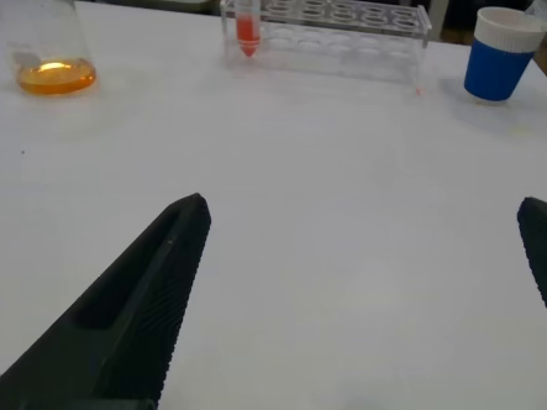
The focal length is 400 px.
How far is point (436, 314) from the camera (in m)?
0.263
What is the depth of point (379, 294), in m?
0.271
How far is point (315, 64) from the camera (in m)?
0.504
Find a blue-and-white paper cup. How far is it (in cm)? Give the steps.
Location: (511, 31)
Endpoints: (472, 49), (529, 60)
Apparent size = √((529 - 472)² + (60 - 49)²) = 58 px
Physical size ≈ 6.3 cm
Distance from the camera = focal length × physical size / apparent size = 400 × 6.3 / 58 = 43.4 cm
